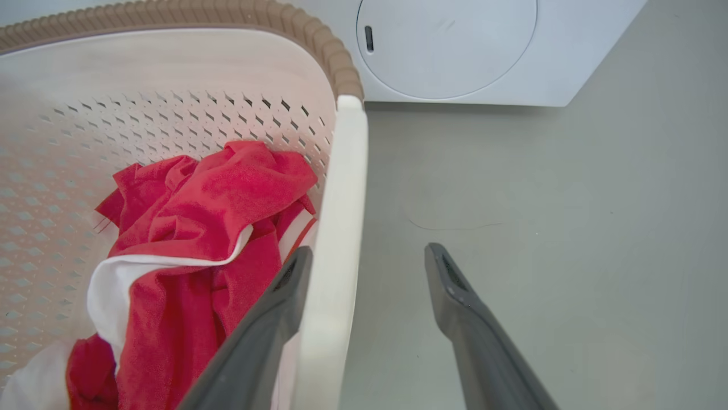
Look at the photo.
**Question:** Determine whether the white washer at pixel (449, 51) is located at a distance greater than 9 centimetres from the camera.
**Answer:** yes

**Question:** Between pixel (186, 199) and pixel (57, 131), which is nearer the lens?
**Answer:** pixel (186, 199)

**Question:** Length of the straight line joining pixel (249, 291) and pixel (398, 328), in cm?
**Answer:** 10.6 centimetres

